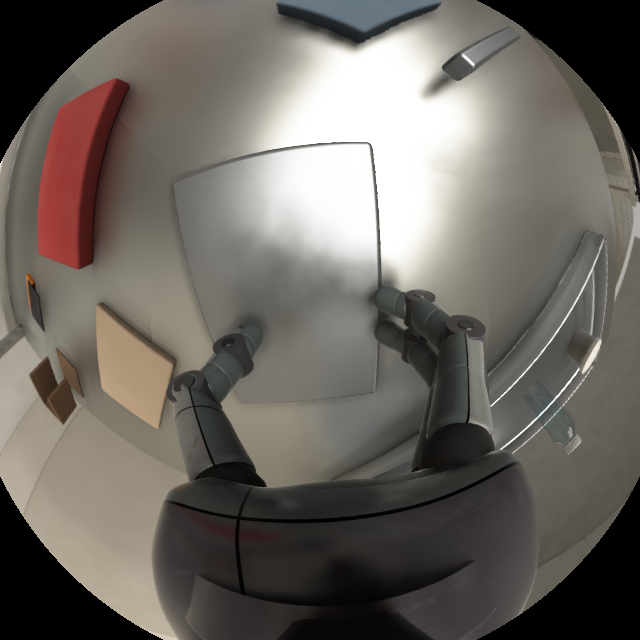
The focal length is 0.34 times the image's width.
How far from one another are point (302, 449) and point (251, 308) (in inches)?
7.39

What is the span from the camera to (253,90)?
0.228 feet

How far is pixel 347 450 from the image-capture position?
8.96 inches

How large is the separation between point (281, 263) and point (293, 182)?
0.149ft

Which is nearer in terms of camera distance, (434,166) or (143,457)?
(434,166)

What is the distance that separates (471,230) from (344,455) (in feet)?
0.897

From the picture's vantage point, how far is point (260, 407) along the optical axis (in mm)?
183

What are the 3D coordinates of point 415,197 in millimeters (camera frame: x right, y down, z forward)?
(57, -74, 106)

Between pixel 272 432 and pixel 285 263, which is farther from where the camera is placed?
pixel 272 432

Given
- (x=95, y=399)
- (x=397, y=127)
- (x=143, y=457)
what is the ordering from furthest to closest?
1. (x=143, y=457)
2. (x=95, y=399)
3. (x=397, y=127)

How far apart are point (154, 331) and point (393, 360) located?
0.199 metres

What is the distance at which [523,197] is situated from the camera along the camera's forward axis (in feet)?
0.317

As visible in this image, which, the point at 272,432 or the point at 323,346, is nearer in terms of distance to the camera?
the point at 323,346

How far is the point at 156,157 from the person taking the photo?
0.269 feet

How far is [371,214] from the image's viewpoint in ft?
0.343

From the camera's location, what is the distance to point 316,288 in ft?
0.406

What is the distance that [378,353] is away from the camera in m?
0.149

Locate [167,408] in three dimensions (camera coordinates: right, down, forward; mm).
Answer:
(-176, 102, 189)

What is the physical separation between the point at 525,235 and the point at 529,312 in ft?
0.277

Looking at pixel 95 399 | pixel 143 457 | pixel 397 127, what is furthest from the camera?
pixel 143 457

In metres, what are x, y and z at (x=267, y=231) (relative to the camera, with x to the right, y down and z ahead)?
(-0.028, -0.048, 0.107)

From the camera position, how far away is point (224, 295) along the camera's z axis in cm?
12.3

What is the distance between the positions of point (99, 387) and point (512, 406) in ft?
2.051
